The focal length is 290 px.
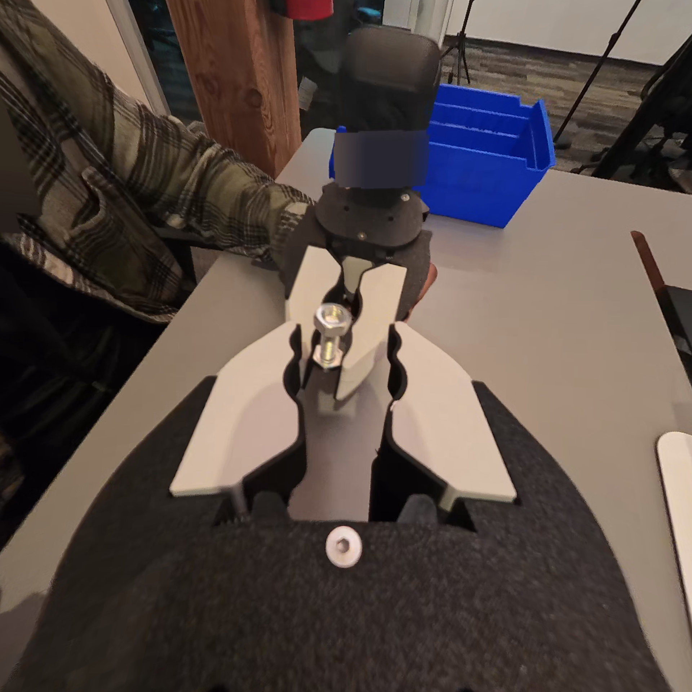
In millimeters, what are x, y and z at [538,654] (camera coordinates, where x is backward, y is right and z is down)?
(-39, 26, 41)

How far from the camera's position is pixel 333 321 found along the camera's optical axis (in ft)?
0.493

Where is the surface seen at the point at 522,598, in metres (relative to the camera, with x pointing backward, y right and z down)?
(-0.044, 0.027, 0.038)

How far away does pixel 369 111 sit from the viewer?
0.140 m

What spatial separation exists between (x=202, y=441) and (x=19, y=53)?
1.260 feet

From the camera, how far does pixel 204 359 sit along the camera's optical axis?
0.310 m

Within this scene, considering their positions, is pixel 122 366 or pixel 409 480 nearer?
pixel 409 480

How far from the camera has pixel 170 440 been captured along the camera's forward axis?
0.234ft

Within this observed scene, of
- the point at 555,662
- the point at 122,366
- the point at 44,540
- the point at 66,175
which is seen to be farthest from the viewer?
the point at 122,366

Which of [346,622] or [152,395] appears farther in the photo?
[152,395]

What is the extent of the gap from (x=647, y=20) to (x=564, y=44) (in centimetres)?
73.2

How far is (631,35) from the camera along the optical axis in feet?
10.458

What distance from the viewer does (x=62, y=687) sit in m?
0.036

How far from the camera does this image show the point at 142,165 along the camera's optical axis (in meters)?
0.330

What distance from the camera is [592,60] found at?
3.426 metres

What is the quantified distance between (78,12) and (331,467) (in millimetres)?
2359

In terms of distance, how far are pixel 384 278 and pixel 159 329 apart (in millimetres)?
360
